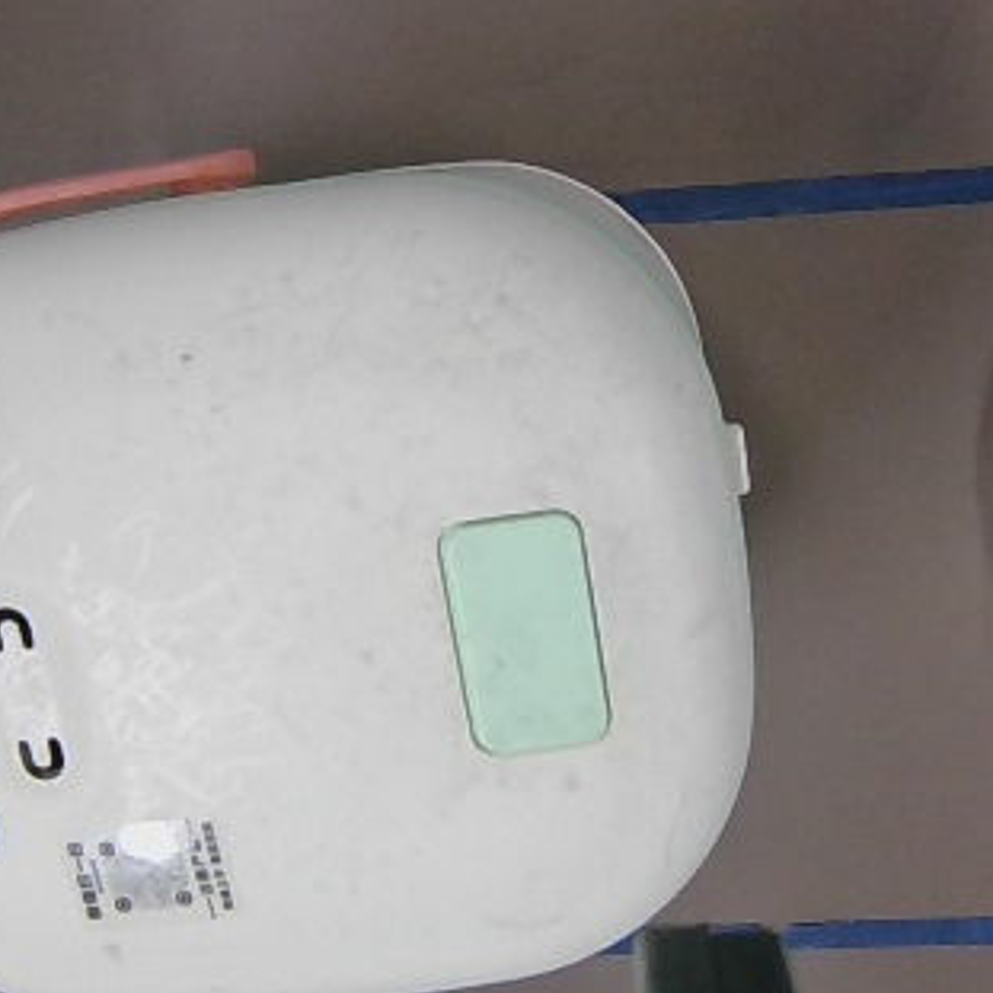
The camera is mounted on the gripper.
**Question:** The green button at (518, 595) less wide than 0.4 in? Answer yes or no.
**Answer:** No.

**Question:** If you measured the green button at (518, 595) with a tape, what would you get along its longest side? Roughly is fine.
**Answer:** A ruler laid along the green button at (518, 595) would read about 4 cm.

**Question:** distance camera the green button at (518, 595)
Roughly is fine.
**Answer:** Relative to the camera, the green button at (518, 595) sits at a depth of 26 cm.

